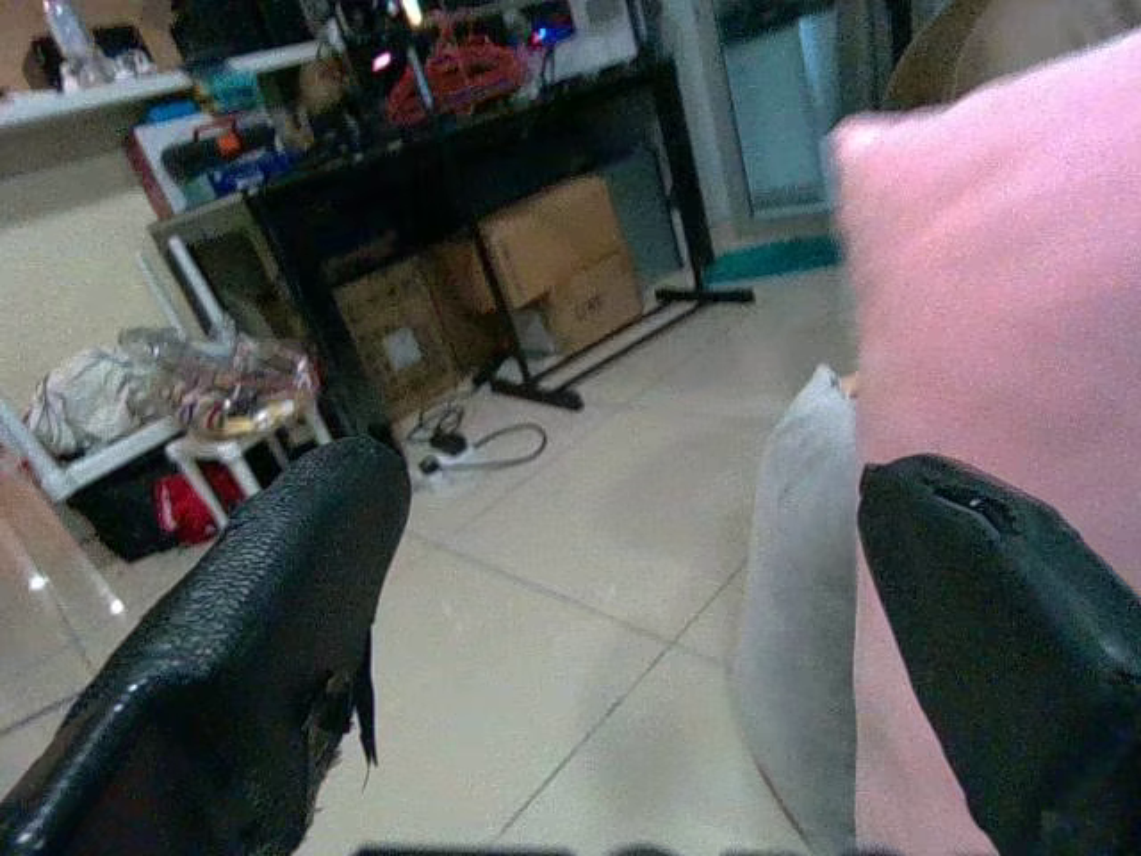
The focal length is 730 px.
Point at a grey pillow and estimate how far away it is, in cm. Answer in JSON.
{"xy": [797, 616], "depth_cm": 61.1}
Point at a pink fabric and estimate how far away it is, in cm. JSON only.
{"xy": [992, 205], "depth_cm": 24.4}
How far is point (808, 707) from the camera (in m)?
0.619
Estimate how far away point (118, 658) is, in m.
0.061
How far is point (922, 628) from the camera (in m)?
0.088
